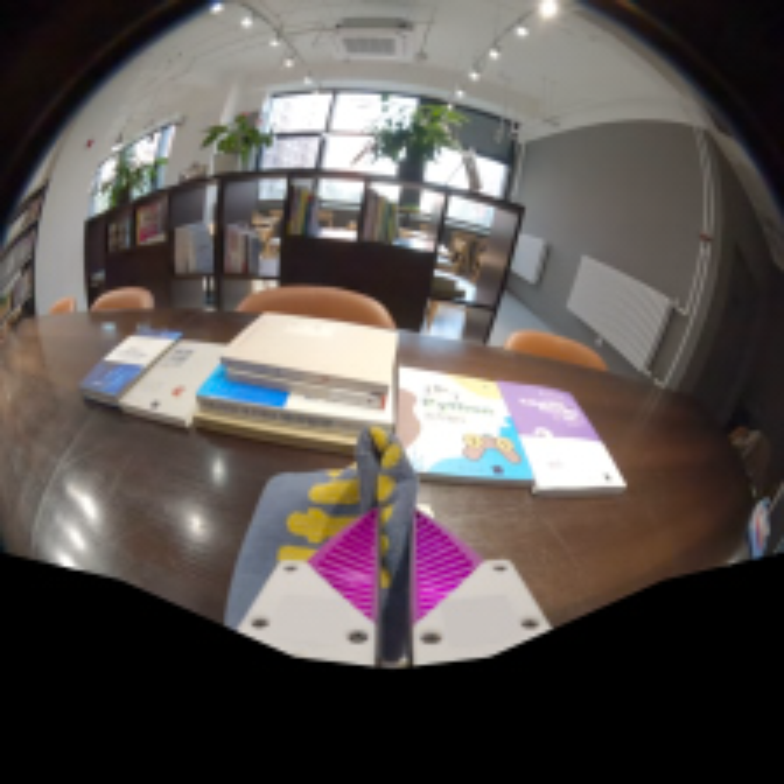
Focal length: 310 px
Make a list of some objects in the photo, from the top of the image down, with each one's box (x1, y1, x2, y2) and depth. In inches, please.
1. dark wooden bookshelf: [84, 168, 525, 343], 52.9 in
2. white radiator: [567, 256, 672, 374], 79.5 in
3. orange chair: [238, 287, 396, 329], 29.2 in
4. thick beige book: [220, 312, 399, 396], 15.2 in
5. orange chair: [504, 329, 609, 371], 30.6 in
6. white book: [119, 340, 224, 427], 14.6 in
7. blue white book: [196, 364, 396, 434], 13.2 in
8. blue yellow book: [396, 368, 532, 486], 16.5 in
9. purple white book: [497, 382, 626, 497], 15.9 in
10. thick beige book: [192, 410, 357, 455], 13.6 in

